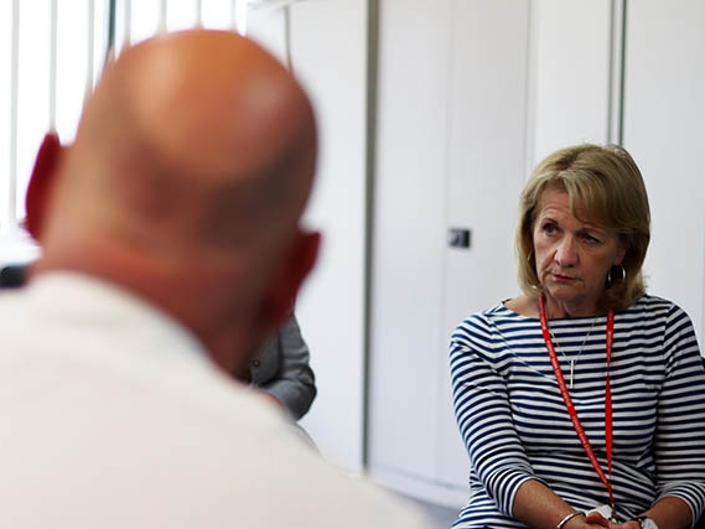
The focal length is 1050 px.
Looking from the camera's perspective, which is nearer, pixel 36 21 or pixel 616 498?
pixel 616 498

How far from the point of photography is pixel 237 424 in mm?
427

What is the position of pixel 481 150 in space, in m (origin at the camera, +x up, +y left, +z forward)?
(0.47, -0.53, 4.36)

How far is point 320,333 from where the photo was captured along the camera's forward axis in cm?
505

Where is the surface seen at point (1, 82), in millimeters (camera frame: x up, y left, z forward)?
(848, 1633, 4900)

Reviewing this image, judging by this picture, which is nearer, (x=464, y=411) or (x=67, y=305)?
(x=67, y=305)

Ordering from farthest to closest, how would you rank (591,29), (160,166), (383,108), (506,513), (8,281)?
(383,108) > (591,29) > (8,281) > (506,513) > (160,166)

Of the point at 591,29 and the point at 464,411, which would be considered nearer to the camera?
the point at 464,411

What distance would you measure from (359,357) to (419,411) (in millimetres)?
380

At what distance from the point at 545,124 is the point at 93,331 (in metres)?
3.56

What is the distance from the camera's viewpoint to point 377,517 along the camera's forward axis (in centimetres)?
43

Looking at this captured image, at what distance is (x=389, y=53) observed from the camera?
478 cm

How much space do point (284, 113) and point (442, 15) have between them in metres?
4.22

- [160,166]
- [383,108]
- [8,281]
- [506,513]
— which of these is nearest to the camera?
[160,166]

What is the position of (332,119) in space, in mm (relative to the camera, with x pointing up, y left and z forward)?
(682, 93, 4953)

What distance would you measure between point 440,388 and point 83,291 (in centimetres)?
424

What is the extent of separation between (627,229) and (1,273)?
1.45 metres

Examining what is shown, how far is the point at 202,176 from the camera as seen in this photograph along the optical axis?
0.41 m

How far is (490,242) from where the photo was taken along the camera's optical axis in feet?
14.2

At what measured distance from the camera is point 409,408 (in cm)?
476

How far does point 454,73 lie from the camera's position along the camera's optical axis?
448 cm

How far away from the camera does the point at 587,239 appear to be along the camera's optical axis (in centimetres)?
219

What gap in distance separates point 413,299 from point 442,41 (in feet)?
3.71
